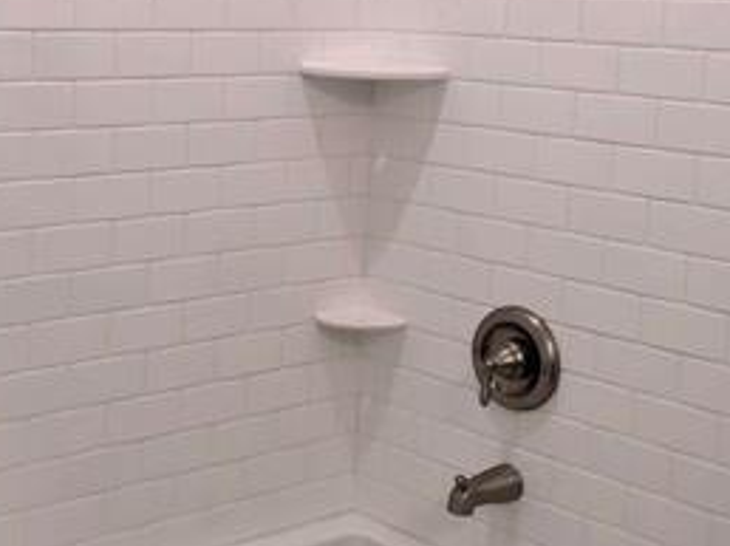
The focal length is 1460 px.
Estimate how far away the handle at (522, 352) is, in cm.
249.8
